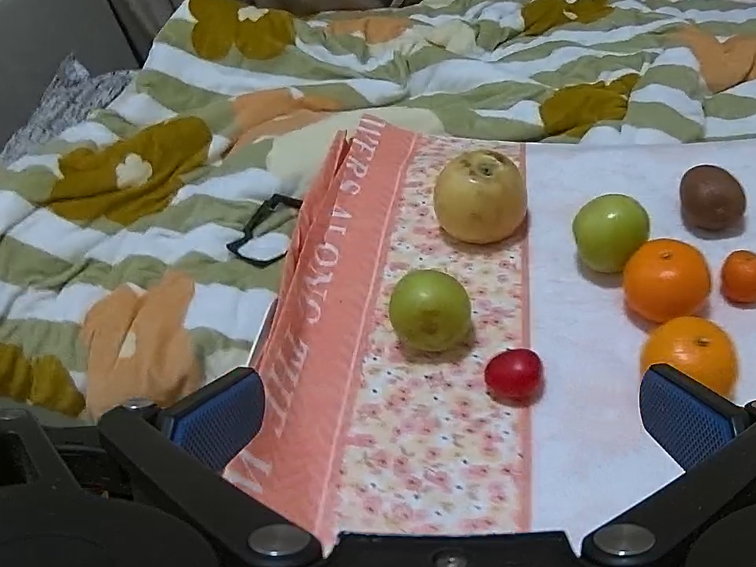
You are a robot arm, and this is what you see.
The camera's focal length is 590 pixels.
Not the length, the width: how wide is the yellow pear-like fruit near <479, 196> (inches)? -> About 2.7 in across.
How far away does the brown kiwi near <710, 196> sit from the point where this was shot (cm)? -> Looks like 40.6 cm.
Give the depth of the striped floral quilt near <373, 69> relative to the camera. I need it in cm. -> Around 109.5 cm.
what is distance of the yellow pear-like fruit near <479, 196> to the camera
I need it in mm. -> Looks like 420 mm.
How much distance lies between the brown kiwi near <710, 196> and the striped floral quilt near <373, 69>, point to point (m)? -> It comes to 0.826 m.
